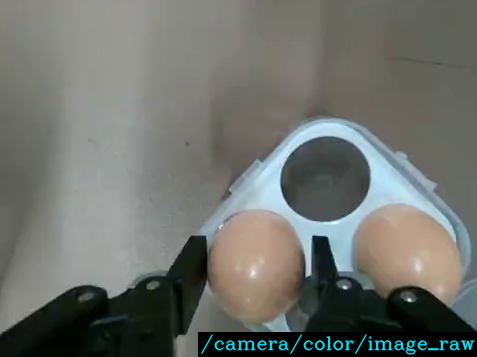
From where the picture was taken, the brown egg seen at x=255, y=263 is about 12.9 cm away.
